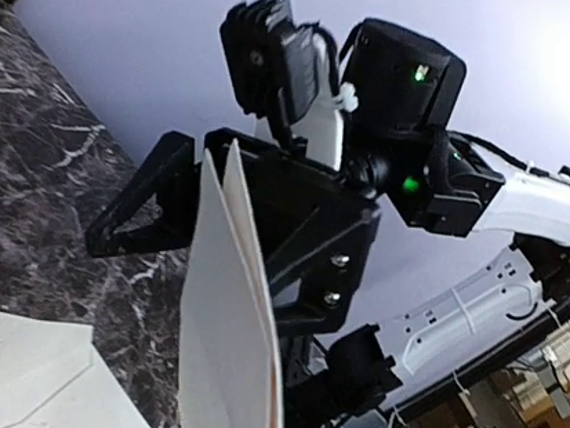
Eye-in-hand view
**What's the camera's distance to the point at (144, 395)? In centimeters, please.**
About 38.6 cm

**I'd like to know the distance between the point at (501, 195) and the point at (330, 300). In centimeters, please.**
About 19.7 cm

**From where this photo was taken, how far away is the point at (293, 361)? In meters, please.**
About 0.644 m

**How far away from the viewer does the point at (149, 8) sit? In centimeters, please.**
About 65.4 cm

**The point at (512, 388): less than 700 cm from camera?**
Yes

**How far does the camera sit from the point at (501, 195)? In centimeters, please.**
About 33.9 cm

